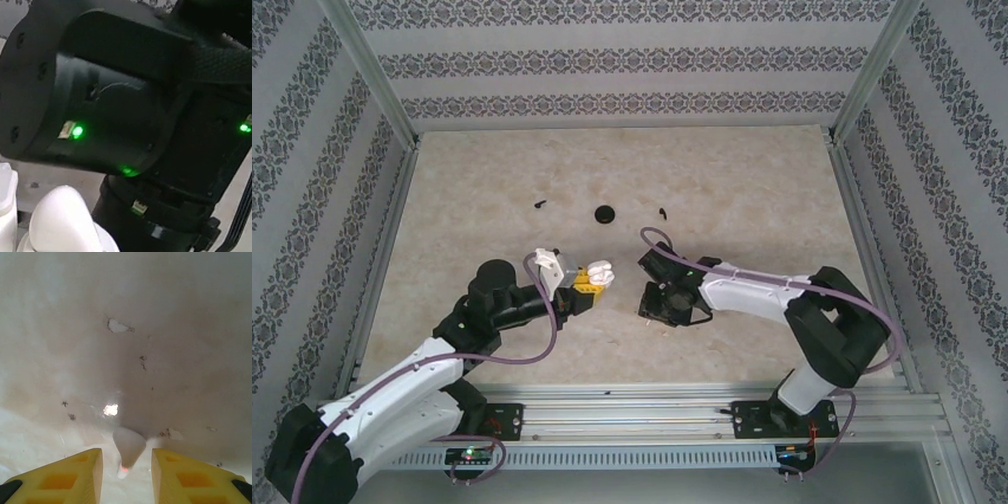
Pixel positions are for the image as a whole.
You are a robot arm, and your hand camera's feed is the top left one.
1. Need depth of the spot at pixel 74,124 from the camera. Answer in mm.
around 156mm
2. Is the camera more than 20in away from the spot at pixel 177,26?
no
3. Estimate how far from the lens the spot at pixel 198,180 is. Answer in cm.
around 20.5cm
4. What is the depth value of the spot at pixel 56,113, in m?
around 0.150m
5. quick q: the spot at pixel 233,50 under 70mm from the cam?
no
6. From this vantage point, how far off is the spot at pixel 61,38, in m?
around 0.148m
